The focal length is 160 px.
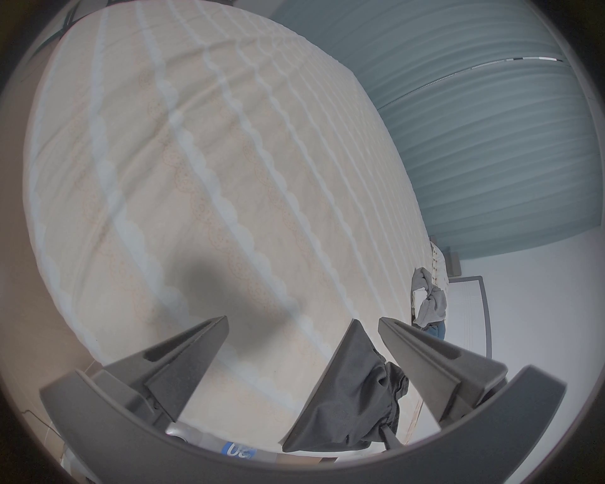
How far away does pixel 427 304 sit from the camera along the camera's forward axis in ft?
1.481

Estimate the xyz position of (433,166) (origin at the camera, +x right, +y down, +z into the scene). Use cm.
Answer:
(112.5, -64.4, 108.1)

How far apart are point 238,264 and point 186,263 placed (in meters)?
0.043

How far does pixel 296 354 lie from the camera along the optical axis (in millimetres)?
154

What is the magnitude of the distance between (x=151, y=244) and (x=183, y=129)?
110 millimetres

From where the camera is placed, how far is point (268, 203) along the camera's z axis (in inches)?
6.59

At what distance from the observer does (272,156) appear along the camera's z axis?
0.594 feet

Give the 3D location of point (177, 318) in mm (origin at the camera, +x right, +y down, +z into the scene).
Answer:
(-87, 53, 91)

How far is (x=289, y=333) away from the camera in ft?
0.508

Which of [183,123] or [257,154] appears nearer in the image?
[183,123]

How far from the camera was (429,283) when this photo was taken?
53.0 centimetres

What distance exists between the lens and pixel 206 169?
0.414ft

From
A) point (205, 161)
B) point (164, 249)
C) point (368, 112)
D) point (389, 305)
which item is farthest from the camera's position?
point (368, 112)

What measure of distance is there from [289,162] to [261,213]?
3.48 inches

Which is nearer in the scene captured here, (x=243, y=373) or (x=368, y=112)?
(x=243, y=373)

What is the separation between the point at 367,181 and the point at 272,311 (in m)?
0.361

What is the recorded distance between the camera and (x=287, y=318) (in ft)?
0.517

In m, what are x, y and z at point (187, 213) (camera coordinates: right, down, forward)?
(-0.089, -0.023, 0.110)

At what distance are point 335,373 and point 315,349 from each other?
51 mm

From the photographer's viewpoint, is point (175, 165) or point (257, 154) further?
point (257, 154)

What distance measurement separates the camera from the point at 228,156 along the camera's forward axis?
142 mm

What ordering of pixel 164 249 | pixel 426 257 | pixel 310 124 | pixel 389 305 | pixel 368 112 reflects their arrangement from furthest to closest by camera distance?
pixel 426 257 > pixel 368 112 > pixel 389 305 > pixel 310 124 > pixel 164 249

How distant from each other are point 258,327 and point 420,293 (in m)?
0.578
